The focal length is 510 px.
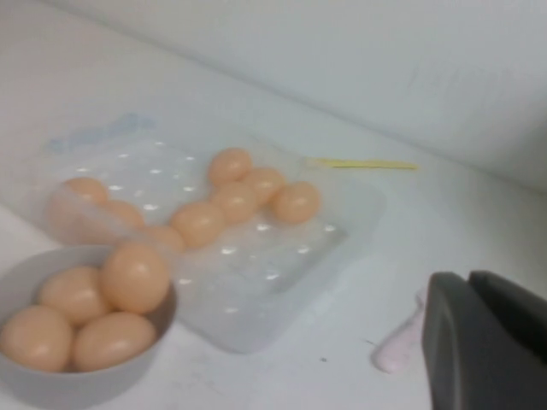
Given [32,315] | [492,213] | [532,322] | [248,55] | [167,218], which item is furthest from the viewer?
[248,55]

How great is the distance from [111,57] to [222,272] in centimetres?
55.6

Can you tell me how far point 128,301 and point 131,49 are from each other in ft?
2.184

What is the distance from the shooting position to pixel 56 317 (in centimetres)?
32.9

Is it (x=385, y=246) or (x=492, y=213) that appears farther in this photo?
(x=492, y=213)

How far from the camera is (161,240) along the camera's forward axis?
1.382 ft

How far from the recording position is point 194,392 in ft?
1.133

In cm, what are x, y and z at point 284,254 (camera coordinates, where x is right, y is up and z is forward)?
(1.6, -4.0, 47.4)

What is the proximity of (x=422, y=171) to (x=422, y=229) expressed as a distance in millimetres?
150

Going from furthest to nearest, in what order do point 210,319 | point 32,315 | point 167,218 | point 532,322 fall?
point 167,218 → point 210,319 → point 32,315 → point 532,322

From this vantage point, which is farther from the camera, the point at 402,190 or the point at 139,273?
the point at 402,190

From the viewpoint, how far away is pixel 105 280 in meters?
0.350

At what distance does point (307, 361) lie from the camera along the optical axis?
384mm

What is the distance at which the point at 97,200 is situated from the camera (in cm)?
46.3

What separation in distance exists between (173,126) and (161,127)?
0.016m

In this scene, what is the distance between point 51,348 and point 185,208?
184mm

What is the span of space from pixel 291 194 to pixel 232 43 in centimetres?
42.5

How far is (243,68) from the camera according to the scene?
856 mm

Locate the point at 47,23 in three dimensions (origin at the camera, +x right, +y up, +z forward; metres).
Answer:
(-0.397, 0.341, 0.945)

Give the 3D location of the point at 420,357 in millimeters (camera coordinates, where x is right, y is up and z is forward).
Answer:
(120, -115, 406)

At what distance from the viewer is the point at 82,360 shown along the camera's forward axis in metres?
0.317

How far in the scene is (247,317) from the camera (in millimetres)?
404
